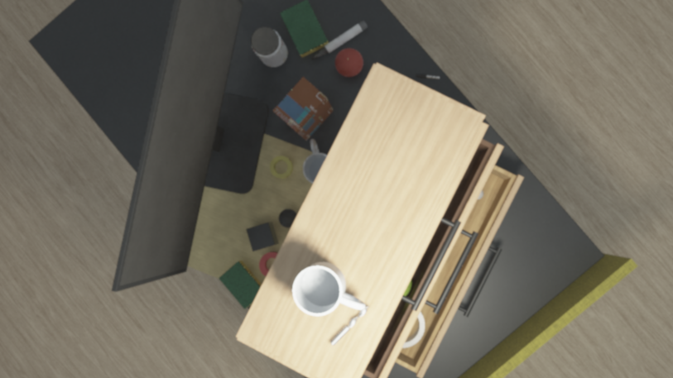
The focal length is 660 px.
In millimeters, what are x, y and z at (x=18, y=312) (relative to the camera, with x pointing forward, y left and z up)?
(2397, 1151, -447)

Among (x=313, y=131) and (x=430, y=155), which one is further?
(x=313, y=131)

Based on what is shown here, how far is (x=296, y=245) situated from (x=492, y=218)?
52.0 cm

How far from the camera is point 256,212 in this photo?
1.50 m

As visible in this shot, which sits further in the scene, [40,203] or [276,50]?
[40,203]

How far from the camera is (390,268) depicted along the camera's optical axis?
3.319ft

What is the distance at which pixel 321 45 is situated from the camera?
58.71 inches

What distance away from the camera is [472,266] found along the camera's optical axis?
1.35 meters

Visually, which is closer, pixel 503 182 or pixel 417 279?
pixel 417 279

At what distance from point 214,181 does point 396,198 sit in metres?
0.61

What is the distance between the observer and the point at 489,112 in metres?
2.29

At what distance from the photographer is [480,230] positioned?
1.43 metres

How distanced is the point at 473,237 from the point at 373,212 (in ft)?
0.81

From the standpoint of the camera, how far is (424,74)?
4.859 feet

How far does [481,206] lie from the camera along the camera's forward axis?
4.775ft

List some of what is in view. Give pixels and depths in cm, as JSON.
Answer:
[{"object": "marker", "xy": [342, 39], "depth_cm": 148.7}, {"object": "box", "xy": [304, 108], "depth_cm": 133.0}, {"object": "sponge", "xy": [241, 284], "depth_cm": 146.6}, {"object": "cube", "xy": [261, 236], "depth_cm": 144.8}]

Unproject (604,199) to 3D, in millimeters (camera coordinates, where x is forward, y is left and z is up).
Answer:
(2248, -919, -37)

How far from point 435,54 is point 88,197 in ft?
4.41
